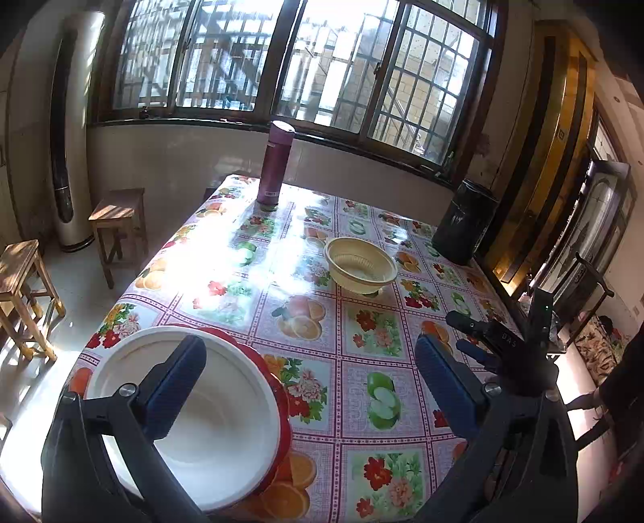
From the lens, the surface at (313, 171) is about 1.36 metres away.
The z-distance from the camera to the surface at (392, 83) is 1.22 metres.
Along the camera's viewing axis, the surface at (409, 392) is 0.29 metres out.
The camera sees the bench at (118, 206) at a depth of 0.97 metres.
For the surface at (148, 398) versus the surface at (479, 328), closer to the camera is the surface at (148, 398).
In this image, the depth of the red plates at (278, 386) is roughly 0.22 metres.
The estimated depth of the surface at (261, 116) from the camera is 1.28 metres.
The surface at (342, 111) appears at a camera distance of 1.30 metres.
